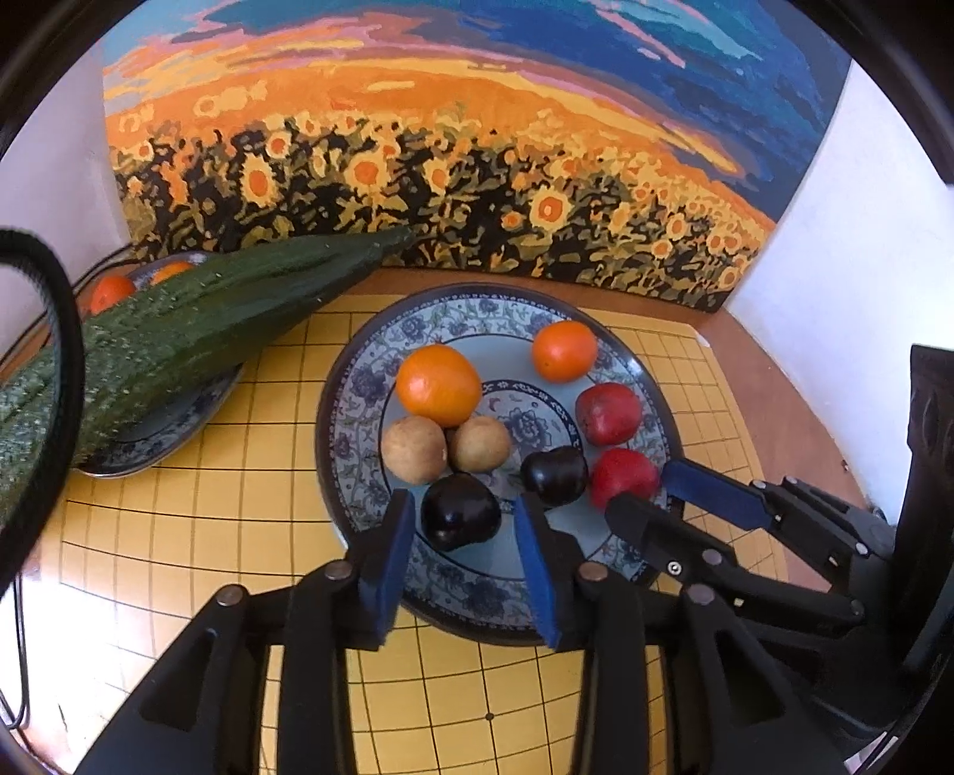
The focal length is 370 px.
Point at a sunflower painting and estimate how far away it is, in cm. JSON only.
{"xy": [624, 146], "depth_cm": 15.9}
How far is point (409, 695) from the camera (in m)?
0.108
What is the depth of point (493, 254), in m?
0.223
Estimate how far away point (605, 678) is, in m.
0.046
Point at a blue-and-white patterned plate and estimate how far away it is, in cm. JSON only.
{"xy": [471, 590], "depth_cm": 12.6}
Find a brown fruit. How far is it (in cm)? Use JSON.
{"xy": [412, 442], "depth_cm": 13.0}
